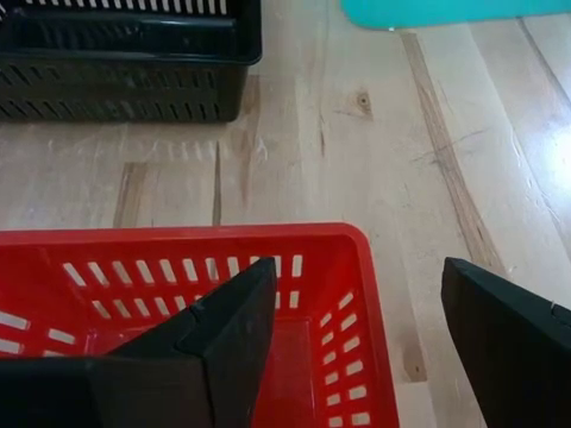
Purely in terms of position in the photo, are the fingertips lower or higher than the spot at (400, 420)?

Higher.

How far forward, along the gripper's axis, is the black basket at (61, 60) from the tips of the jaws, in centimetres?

6.8

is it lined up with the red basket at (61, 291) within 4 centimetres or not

No.

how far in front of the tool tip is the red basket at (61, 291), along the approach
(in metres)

0.012

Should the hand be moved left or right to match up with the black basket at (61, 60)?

left

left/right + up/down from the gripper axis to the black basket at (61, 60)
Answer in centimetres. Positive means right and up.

[-11.7, 5.9]

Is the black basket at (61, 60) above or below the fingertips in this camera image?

Above.

